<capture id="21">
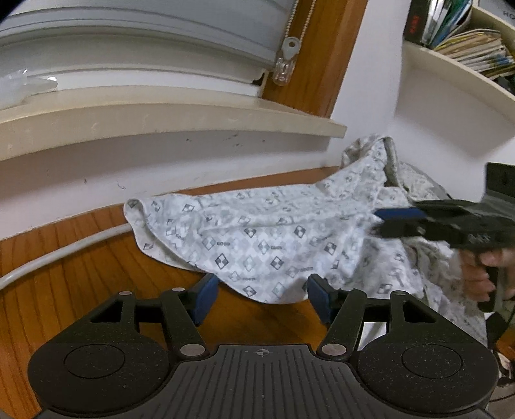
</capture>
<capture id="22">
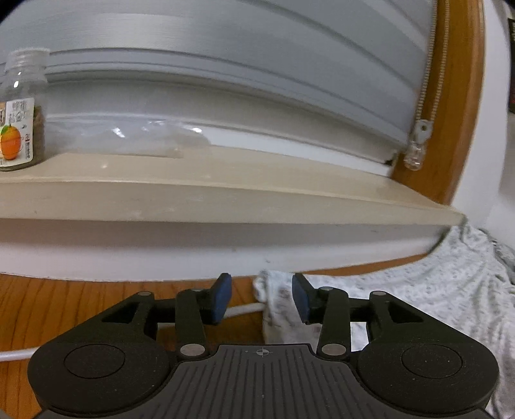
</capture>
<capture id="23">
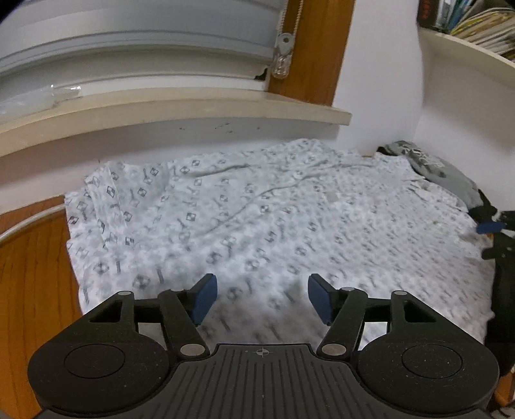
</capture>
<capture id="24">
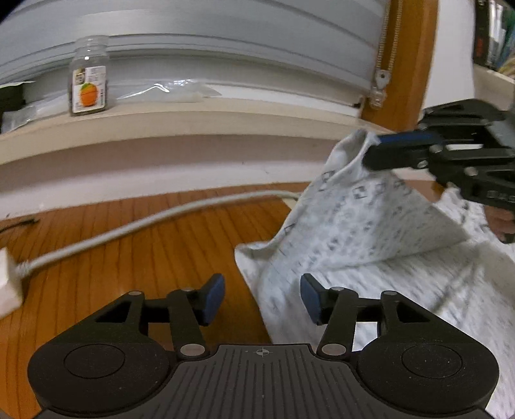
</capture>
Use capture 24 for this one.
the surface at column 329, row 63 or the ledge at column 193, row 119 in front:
The ledge at column 193, row 119
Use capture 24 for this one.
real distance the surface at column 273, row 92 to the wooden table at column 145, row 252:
0.32 meters
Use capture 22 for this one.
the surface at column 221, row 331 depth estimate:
0.18 meters
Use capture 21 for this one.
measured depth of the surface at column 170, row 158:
0.24 meters
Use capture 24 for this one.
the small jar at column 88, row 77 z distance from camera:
0.16 meters
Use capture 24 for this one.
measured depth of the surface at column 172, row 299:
0.09 meters
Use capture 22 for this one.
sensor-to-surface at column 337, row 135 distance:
0.32 meters
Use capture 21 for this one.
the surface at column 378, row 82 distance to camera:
0.55 meters
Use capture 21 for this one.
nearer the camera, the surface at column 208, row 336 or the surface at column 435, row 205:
The surface at column 208, row 336
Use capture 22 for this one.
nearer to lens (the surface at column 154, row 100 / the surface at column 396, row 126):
The surface at column 154, row 100
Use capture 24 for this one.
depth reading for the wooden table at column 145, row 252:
0.20 meters
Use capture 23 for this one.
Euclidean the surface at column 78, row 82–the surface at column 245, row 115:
0.27 meters
